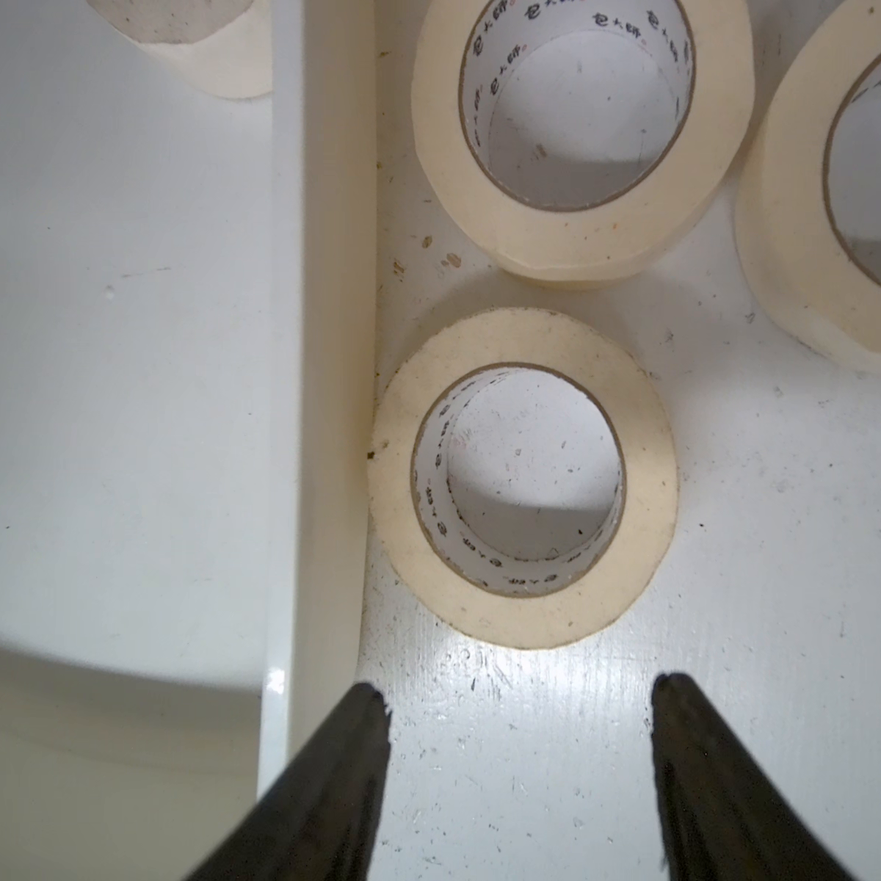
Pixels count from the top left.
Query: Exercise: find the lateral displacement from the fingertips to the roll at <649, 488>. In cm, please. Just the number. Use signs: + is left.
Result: -4.4
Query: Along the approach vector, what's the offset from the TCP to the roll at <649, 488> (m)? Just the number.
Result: 0.085
